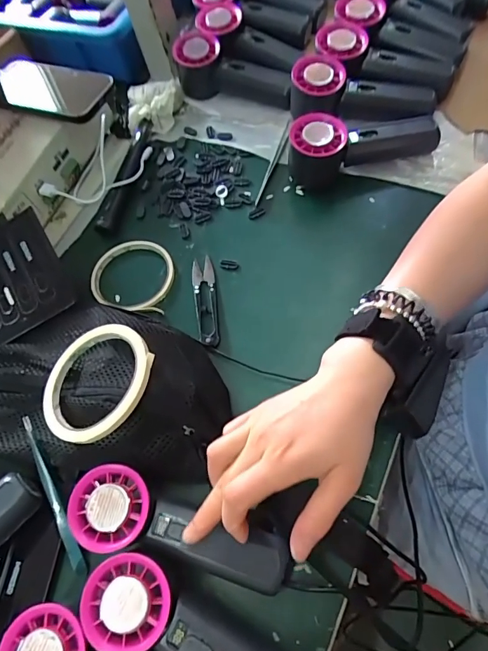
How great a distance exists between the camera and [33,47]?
62.3 centimetres

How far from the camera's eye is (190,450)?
1.090 feet

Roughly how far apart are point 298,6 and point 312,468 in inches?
23.69

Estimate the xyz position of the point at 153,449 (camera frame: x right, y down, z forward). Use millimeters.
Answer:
(-70, 95, 328)

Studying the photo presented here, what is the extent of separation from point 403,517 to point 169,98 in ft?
1.800

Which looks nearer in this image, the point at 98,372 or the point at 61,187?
the point at 98,372

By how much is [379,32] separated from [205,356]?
439 mm

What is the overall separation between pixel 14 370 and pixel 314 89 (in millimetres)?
419

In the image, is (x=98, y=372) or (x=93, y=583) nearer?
(x=93, y=583)

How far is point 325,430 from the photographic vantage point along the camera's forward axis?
0.275m

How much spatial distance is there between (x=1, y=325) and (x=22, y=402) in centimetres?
8.0

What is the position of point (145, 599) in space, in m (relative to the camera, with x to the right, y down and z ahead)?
(-0.064, 0.177, 0.276)

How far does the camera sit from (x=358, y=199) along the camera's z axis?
0.462 meters

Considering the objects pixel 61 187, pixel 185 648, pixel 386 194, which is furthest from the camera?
pixel 61 187

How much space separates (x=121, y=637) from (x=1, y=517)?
5.30 inches

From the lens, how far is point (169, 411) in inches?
12.75

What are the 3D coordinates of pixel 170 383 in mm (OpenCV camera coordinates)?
(-57, 46, 334)

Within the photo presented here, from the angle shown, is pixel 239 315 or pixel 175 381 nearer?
pixel 175 381

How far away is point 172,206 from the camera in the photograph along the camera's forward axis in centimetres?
48.0

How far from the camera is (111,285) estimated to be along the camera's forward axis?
1.481 feet

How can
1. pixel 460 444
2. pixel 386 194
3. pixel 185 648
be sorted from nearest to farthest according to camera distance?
1. pixel 185 648
2. pixel 460 444
3. pixel 386 194

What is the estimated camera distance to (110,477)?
1.040 feet

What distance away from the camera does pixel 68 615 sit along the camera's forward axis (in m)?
0.280
